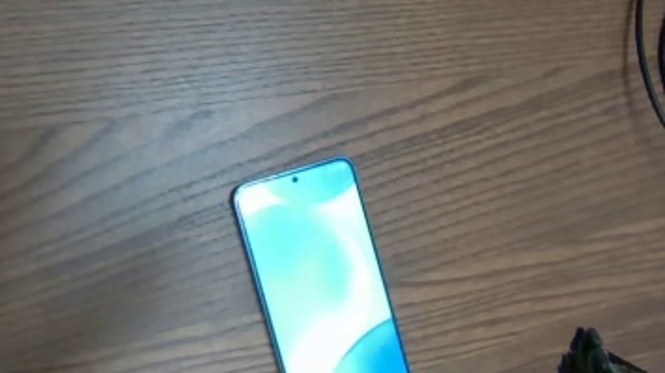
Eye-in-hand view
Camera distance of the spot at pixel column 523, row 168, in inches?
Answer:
16.7
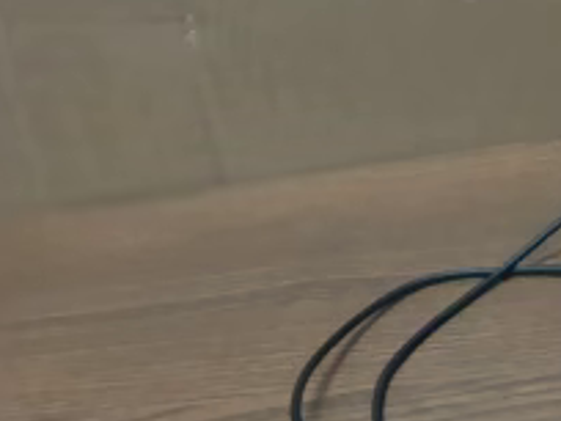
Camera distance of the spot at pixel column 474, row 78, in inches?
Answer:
23.9
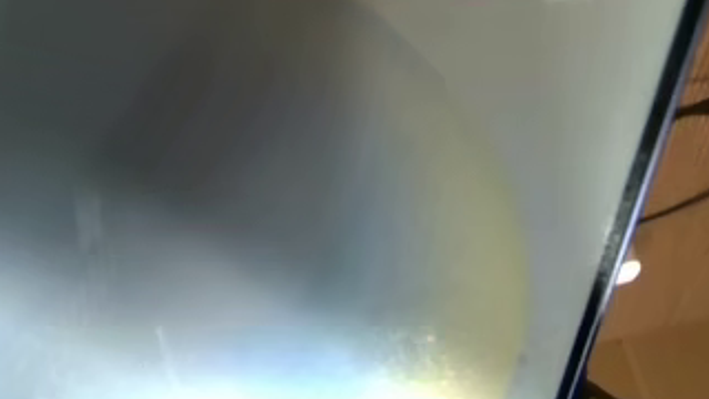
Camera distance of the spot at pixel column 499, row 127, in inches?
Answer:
2.8
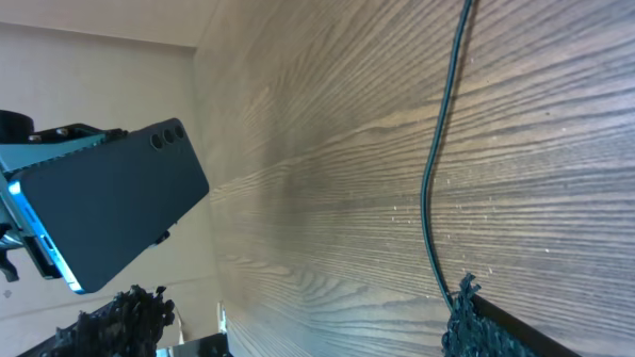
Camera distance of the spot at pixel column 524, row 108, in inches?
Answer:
8.5
